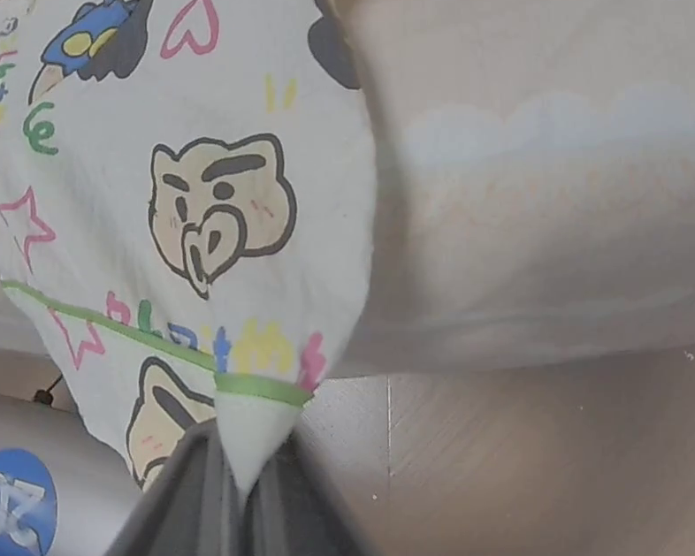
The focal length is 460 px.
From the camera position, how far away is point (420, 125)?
12.4cm

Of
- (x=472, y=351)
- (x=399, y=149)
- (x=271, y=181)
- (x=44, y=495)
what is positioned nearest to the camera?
(x=271, y=181)

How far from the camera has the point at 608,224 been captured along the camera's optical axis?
0.13 meters

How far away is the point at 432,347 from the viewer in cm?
19.1

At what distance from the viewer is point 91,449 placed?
312 mm

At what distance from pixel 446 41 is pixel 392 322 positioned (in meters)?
0.09

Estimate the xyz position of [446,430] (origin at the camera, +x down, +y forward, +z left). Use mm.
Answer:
(170, 533, -114)

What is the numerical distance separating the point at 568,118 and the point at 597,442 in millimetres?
502

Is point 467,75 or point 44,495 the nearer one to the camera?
point 467,75

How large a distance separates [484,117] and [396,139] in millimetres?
26

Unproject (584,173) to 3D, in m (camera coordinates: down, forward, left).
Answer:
(-0.026, 0.126, -0.068)

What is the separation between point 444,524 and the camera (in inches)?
19.89

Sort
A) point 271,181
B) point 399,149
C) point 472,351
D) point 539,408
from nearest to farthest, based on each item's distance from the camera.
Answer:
point 271,181, point 399,149, point 472,351, point 539,408

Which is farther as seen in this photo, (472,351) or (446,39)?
(472,351)

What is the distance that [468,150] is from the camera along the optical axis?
0.13 m

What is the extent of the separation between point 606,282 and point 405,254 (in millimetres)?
73

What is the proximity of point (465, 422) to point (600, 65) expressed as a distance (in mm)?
470

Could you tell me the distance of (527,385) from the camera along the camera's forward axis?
54.4 centimetres

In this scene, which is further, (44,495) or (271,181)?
(44,495)

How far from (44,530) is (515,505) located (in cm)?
45.7

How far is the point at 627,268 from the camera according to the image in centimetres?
14.9

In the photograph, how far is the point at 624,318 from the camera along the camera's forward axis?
180 millimetres

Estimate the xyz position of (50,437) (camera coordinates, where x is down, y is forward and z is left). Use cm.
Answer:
(13.5, 31.2, 22.1)
